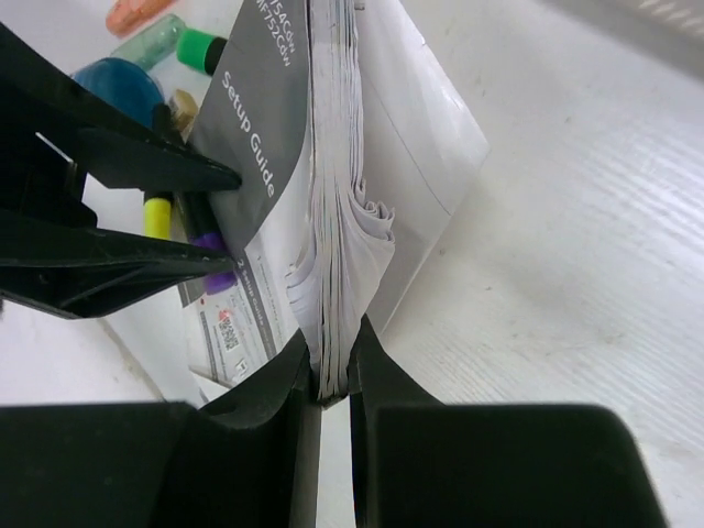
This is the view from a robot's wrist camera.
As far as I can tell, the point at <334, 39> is 11.3 centimeters from the camera.
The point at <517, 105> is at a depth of 21.9 centimeters.
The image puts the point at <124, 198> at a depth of 37.2 centimeters.
